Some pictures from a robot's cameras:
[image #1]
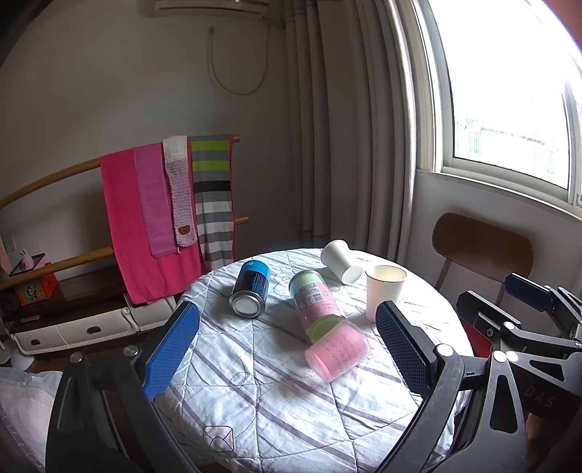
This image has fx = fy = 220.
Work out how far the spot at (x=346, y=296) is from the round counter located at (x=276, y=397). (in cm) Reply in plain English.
Straight-line distance, the spot at (x=346, y=296) to the round counter located at (x=276, y=397): 25.4cm.
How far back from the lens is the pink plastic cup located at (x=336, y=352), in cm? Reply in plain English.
The depth of the pink plastic cup located at (x=336, y=352) is 24.3cm.
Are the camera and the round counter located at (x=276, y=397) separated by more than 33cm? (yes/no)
no
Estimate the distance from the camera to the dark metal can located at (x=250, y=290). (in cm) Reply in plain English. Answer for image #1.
Along the camera's viewing axis, the dark metal can located at (x=250, y=290) is 37.1cm out.
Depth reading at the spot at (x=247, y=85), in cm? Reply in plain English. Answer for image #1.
The spot at (x=247, y=85) is at a depth of 128.9cm.
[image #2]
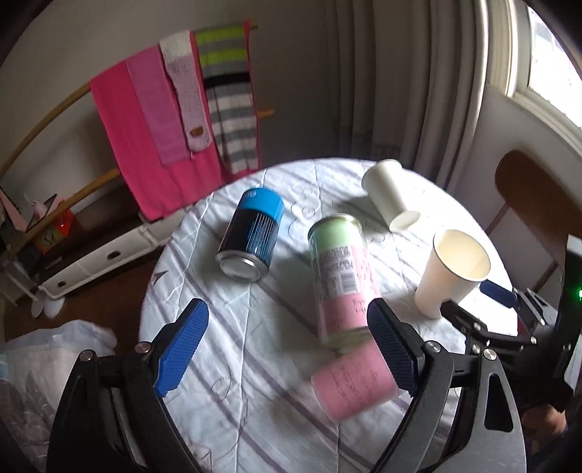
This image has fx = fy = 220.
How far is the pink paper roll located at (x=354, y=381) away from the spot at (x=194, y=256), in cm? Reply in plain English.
The pink paper roll located at (x=354, y=381) and the spot at (x=194, y=256) sit about 26.5cm from each other.
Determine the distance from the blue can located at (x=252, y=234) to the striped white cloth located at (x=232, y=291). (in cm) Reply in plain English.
The distance of the blue can located at (x=252, y=234) from the striped white cloth located at (x=232, y=291) is about 7.6cm.
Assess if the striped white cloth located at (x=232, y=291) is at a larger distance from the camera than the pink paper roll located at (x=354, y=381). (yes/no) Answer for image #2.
yes
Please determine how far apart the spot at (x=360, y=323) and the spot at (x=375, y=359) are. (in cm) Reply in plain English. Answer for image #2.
A string stretched from the spot at (x=360, y=323) to the spot at (x=375, y=359) would measure 3.3cm.
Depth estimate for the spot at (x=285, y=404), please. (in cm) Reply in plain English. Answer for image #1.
The spot at (x=285, y=404) has a depth from the camera of 22.1cm.
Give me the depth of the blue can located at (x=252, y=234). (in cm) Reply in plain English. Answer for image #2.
The distance from the camera to the blue can located at (x=252, y=234) comes out to 25.0cm.
